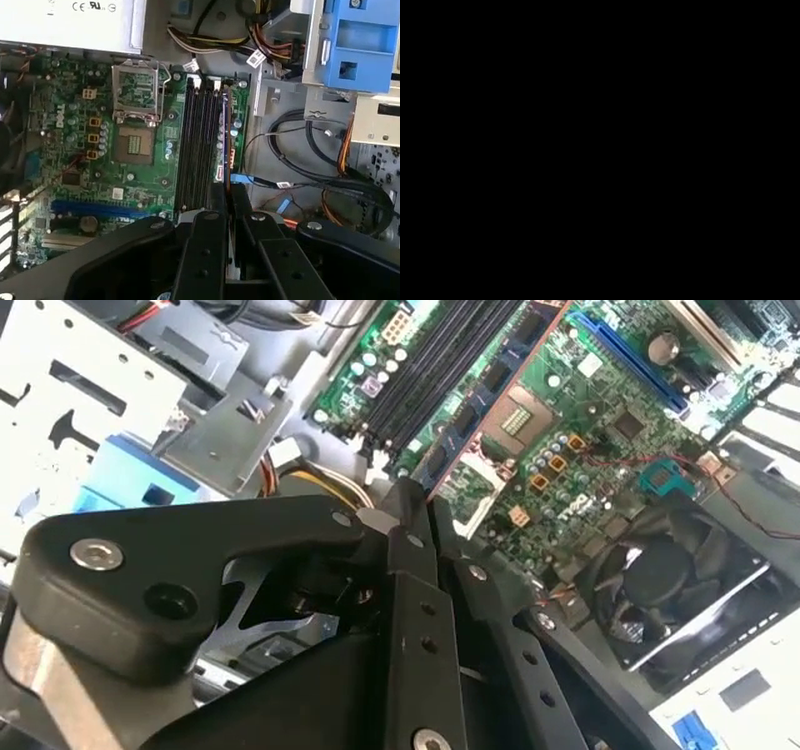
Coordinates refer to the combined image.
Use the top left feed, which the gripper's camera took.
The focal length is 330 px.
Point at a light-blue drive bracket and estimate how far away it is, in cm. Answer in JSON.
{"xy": [358, 18], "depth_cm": 20.0}
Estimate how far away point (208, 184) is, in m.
0.36
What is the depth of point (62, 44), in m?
0.21
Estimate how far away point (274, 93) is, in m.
0.37
